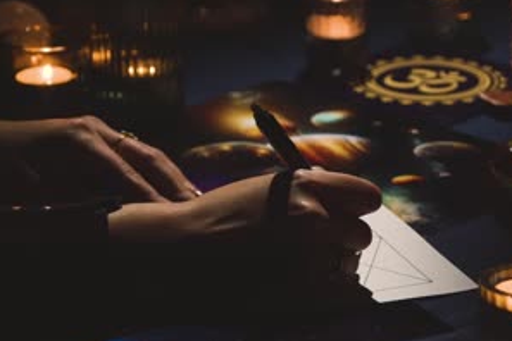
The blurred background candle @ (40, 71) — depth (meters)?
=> Close to 1.35 m.
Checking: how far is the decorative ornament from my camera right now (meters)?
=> 1.58 m from the camera.
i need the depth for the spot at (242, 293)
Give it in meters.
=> Around 1.10 m.
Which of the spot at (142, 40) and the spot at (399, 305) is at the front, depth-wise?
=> Should be the spot at (399, 305).
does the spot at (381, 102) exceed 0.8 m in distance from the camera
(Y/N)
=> Y
